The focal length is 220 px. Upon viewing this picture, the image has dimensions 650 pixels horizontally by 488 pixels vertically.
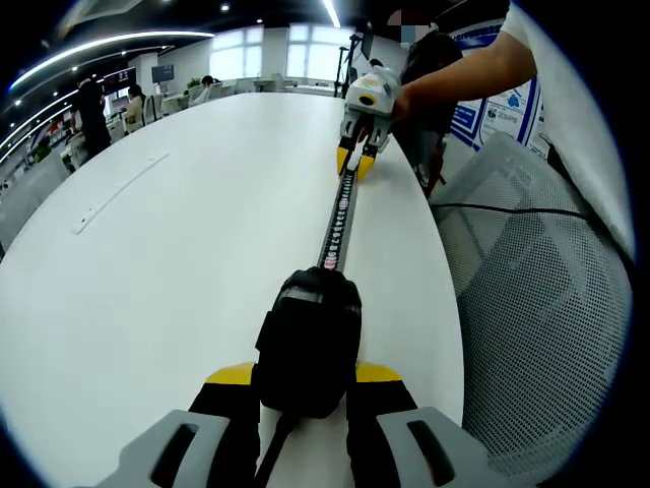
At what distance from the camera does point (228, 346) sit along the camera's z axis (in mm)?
155

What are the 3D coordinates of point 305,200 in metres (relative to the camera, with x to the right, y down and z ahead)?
(-0.010, -0.078, 0.287)

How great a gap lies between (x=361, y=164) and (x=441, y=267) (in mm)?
212

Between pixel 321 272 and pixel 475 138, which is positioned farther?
pixel 475 138

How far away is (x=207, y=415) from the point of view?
0.186ft

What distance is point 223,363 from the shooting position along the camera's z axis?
14.5 cm

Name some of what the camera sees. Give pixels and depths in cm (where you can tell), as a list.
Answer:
- white power strip (117, 191)
- mesh office chair (538, 284)
- black tape measure case (309, 341): 9.0 cm

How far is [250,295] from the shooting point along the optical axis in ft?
0.616

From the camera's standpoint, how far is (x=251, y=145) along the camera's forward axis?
0.421 m

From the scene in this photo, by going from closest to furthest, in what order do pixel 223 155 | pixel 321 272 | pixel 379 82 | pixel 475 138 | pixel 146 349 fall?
pixel 321 272
pixel 146 349
pixel 379 82
pixel 223 155
pixel 475 138

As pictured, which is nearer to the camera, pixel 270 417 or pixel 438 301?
pixel 270 417

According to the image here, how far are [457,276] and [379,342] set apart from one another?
0.177 meters

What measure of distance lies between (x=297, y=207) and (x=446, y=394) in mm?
271

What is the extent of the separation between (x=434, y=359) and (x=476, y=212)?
0.768 feet

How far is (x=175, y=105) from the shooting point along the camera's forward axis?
7.588ft

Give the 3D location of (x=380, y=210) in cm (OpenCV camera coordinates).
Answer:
(9.5, -6.6, 28.7)

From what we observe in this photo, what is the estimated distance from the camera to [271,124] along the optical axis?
21.97 inches

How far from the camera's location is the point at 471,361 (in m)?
0.164
